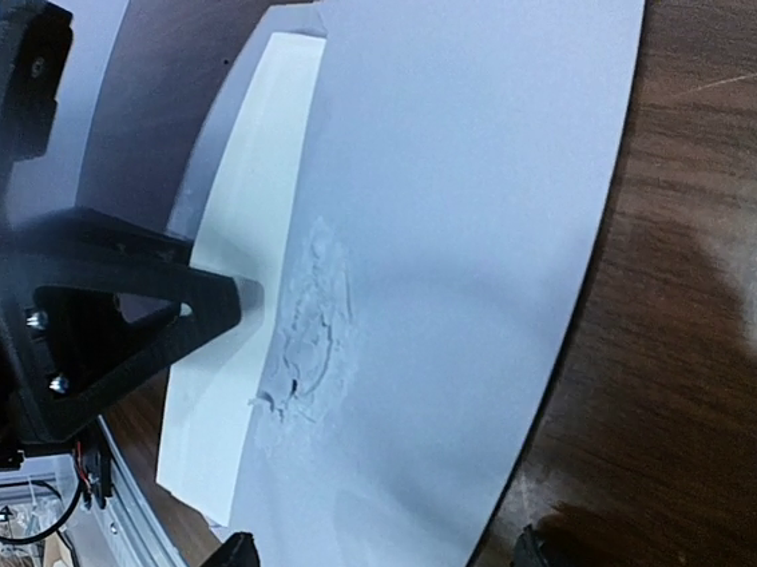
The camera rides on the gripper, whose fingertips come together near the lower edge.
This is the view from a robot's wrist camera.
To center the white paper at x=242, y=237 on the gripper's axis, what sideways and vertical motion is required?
5.0 centimeters left and 5.1 centimeters up.
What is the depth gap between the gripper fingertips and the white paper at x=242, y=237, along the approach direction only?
Estimated 9.0 centimeters.
